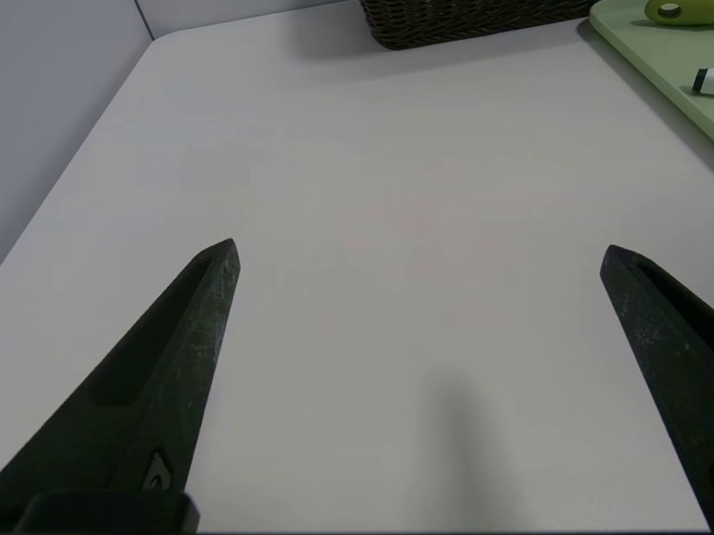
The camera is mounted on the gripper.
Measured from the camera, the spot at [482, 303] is 22.2 cm away.
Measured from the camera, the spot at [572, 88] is 34.0 cm away.
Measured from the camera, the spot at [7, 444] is 21.6 cm away.
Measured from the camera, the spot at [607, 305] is 20.8 cm away.
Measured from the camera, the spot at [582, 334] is 20.0 cm away.
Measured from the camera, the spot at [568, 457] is 16.7 cm away.
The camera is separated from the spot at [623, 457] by 16.3 cm.
